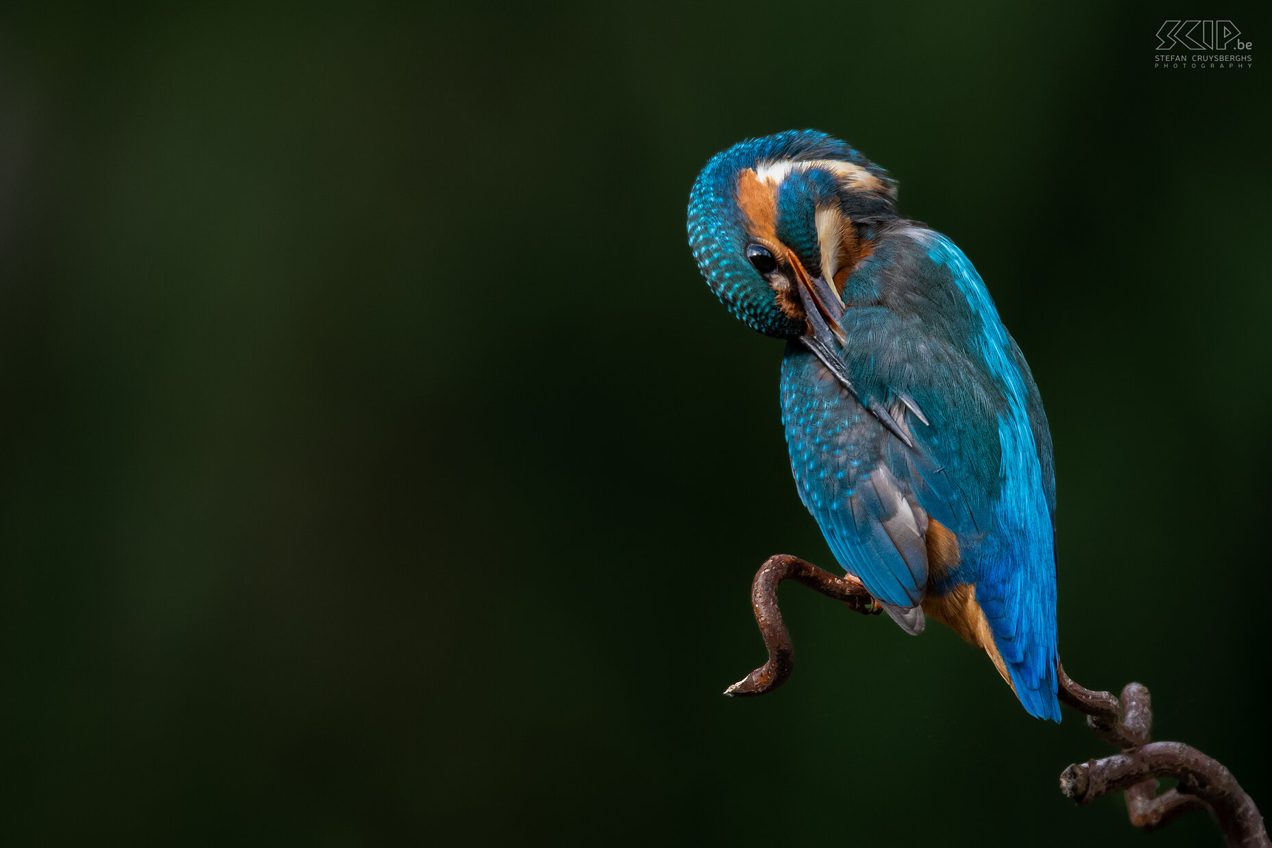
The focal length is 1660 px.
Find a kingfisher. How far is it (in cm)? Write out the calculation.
Position in the image: (891, 395)
Opposite edges: (759, 140), (1055, 716)
Size in pixels = √((1055 − 759)² + (716 − 140)²) = 648 px
Actual size ≈ 13.0 cm
Distance from the camera = focal length × actual size ÷ size in pixels = 1660 × 13.0 ÷ 648 = 33.3 cm
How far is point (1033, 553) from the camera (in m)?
0.330
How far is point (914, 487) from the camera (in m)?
0.326
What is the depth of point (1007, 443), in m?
0.330
